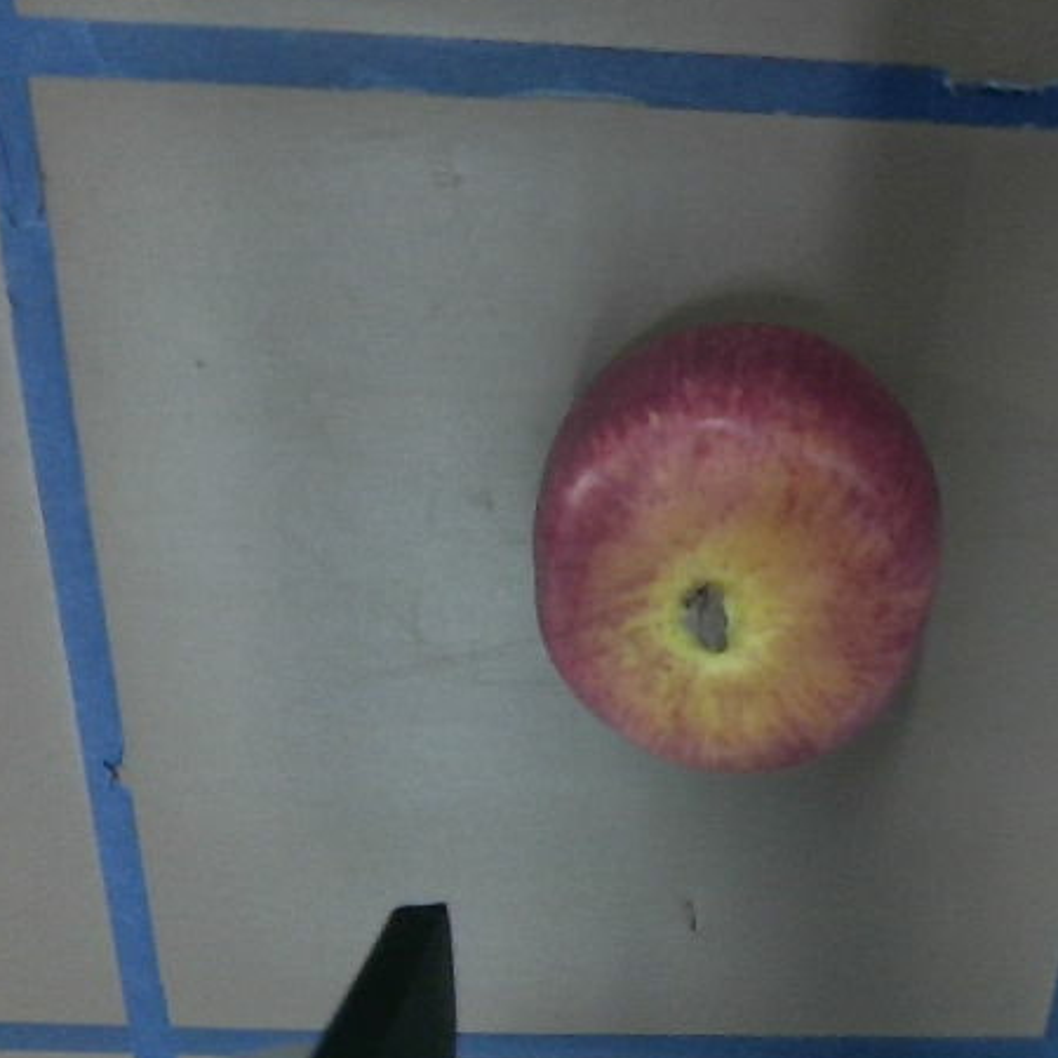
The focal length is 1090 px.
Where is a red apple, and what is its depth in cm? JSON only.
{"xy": [737, 516], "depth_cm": 17.3}
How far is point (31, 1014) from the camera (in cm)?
28.0
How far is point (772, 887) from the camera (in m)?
0.27
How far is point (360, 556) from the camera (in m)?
0.24
